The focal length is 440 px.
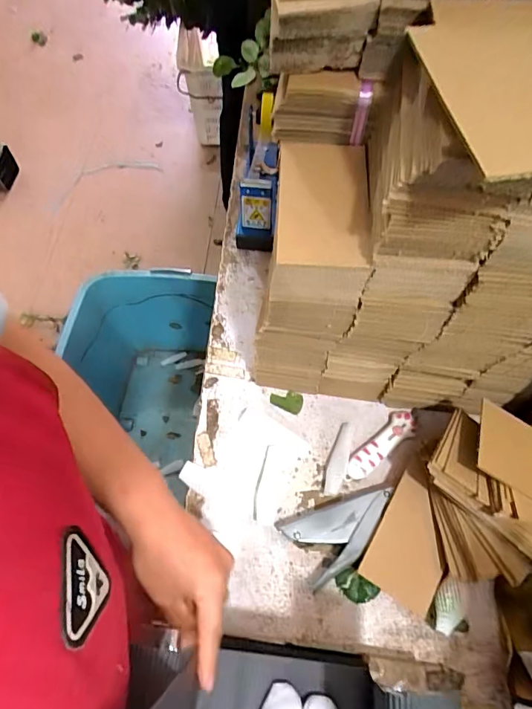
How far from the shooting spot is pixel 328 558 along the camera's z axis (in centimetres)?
47.8

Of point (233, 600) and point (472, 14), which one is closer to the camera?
point (472, 14)

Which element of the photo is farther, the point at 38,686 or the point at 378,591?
the point at 378,591

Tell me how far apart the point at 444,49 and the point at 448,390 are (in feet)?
1.097

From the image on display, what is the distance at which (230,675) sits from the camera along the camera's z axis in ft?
1.163

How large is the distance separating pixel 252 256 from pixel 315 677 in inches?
21.06

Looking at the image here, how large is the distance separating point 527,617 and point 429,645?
0.337 ft

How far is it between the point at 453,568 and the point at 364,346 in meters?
0.243

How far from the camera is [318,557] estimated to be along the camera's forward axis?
0.478m

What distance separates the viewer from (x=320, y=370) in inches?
20.39

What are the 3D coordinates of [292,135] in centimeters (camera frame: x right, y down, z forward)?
(2.6, -21.4, 42.6)

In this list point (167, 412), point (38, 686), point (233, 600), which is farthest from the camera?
point (167, 412)

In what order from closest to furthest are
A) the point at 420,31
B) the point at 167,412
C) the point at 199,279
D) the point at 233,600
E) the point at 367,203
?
1. the point at 420,31
2. the point at 367,203
3. the point at 233,600
4. the point at 199,279
5. the point at 167,412

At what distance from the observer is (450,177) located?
28.9 cm

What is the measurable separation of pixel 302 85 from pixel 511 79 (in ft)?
0.645

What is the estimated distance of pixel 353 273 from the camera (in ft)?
1.191

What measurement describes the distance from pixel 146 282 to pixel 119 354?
398mm

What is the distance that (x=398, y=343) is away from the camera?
1.440 ft

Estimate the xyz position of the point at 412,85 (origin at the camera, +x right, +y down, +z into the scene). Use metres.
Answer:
(0.116, -0.214, 0.346)

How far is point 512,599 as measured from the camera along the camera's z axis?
0.455 m

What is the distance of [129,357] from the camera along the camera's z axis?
161.8cm

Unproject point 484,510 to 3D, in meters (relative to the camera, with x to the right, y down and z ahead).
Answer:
(0.211, 0.151, 0.421)

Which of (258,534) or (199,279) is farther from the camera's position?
(199,279)
